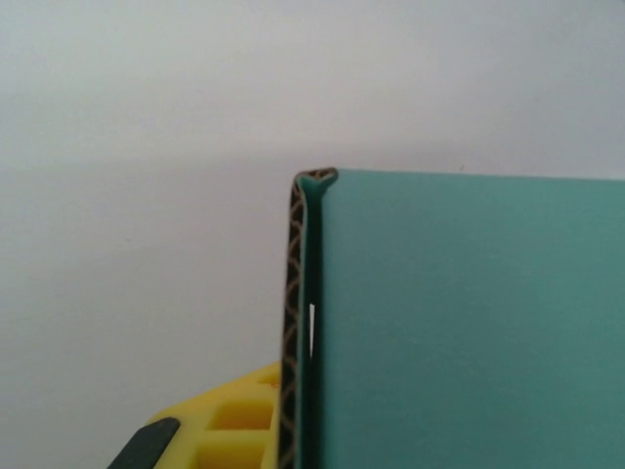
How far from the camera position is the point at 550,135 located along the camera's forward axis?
0.995 feet

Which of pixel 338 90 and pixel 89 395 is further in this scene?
pixel 338 90

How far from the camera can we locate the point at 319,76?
0.832 ft

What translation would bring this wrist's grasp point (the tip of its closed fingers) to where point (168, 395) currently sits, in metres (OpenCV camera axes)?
(-0.054, 0.025, 0.048)

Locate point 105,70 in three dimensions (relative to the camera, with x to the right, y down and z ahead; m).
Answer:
(-0.109, -0.088, 0.204)

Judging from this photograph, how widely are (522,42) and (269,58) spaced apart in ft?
0.894

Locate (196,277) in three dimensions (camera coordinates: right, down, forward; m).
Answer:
(-0.049, 0.018, 0.165)

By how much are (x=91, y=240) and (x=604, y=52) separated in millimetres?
525

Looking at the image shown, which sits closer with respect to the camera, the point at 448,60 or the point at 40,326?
the point at 40,326

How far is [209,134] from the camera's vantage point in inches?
8.05

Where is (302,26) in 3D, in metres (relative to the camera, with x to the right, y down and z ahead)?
(-0.005, -0.150, 0.275)

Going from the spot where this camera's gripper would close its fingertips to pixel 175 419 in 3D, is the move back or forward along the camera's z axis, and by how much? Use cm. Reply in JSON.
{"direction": "back", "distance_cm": 2.9}

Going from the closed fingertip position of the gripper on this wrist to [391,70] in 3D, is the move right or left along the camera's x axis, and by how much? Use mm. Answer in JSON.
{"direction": "right", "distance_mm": 59}

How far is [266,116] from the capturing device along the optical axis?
0.730 feet

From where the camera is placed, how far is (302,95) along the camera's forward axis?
240mm

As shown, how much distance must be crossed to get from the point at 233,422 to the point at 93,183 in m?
0.142

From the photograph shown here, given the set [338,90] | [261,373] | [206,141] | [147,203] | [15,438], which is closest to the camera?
[261,373]

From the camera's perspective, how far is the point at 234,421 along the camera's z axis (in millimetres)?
73

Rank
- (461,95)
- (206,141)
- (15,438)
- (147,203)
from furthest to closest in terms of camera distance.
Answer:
(461,95)
(206,141)
(147,203)
(15,438)

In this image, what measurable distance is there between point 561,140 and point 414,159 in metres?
0.152

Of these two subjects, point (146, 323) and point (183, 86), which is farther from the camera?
point (183, 86)

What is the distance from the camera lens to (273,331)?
16.4 cm

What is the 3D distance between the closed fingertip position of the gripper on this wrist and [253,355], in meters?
0.070

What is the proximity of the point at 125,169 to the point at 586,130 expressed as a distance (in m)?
0.359

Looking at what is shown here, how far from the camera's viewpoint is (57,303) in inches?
5.69

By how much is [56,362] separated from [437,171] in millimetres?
221

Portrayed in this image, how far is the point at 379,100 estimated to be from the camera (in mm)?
260
